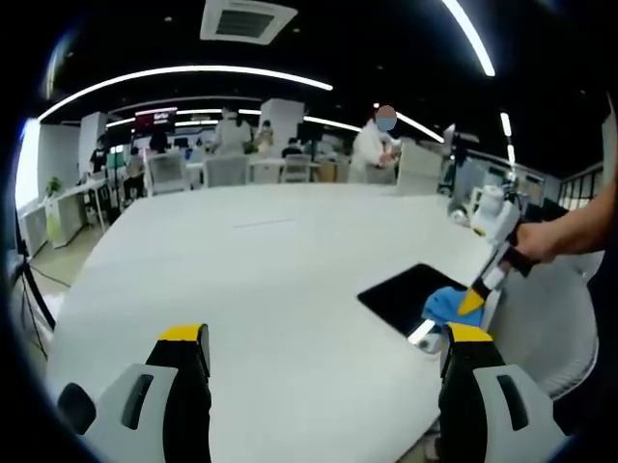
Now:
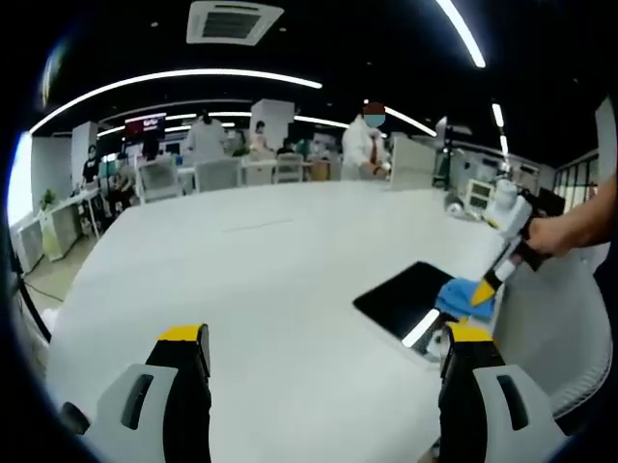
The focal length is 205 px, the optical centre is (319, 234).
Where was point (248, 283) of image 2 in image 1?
[257, 275]
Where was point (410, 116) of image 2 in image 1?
[420, 122]
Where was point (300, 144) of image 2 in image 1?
[308, 144]
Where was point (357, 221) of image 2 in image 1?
[362, 223]
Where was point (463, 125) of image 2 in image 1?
[470, 133]
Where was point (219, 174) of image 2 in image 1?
[228, 170]
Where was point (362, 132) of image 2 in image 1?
[374, 136]
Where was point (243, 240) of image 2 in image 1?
[252, 235]
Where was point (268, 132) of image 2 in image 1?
[277, 131]
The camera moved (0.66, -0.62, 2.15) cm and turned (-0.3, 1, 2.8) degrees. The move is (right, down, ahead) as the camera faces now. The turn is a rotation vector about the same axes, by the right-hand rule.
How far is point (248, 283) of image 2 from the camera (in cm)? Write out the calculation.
Same point in image 1: (257, 275)
Lens distortion: small
Corrected for the turn = (257, 275) rotated by (0.3, -1, -2.8) degrees = (255, 277)
Parallax in x = 255 - 248 = 7 px, too small to triangulate
Estimated depth ~ 32.5 cm
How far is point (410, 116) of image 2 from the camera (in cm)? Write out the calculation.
Same point in image 1: (420, 122)
Lens distortion: too large to triangulate
Estimated depth ~ 459.8 cm
